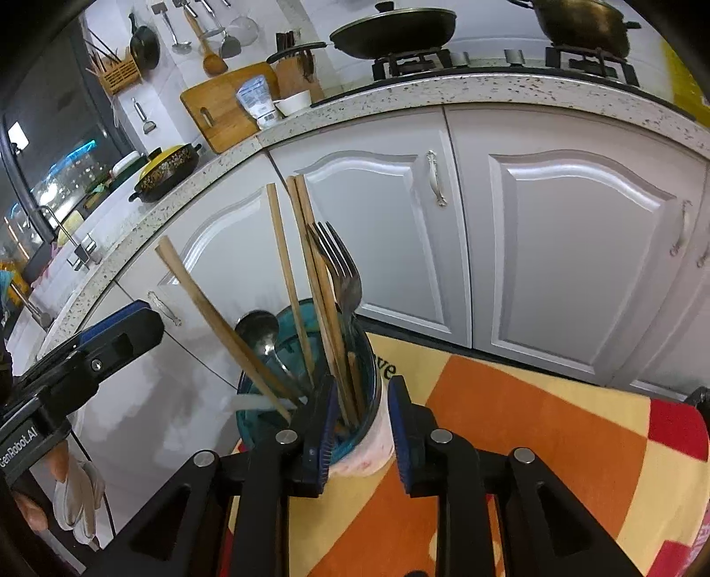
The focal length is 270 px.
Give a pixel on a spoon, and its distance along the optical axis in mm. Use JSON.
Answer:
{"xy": [258, 329], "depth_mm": 200}

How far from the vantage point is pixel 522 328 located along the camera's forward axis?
579mm

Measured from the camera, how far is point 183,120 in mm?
678

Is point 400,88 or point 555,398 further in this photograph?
point 400,88

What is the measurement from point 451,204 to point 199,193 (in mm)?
511

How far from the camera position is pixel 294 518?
22.5 centimetres

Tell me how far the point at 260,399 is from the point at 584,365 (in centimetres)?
74.2

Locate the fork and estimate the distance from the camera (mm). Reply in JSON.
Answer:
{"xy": [342, 266], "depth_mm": 166}

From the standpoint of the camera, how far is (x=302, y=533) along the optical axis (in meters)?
0.21

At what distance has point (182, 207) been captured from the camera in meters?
0.45

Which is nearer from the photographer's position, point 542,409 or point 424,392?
point 542,409

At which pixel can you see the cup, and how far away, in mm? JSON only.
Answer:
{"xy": [266, 417], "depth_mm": 207}

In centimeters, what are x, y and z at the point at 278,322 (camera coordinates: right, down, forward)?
(-6.4, 0.6, 21.5)

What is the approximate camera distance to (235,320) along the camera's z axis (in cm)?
64.1

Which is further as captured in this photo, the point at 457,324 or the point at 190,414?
the point at 457,324

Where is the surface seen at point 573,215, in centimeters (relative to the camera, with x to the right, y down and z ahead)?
(33.9, -15.7, 31.1)

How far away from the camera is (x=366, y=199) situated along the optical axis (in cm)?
55.4

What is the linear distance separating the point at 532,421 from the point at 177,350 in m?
0.66

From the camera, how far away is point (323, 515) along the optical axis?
221 millimetres

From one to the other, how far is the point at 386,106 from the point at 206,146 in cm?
75.6
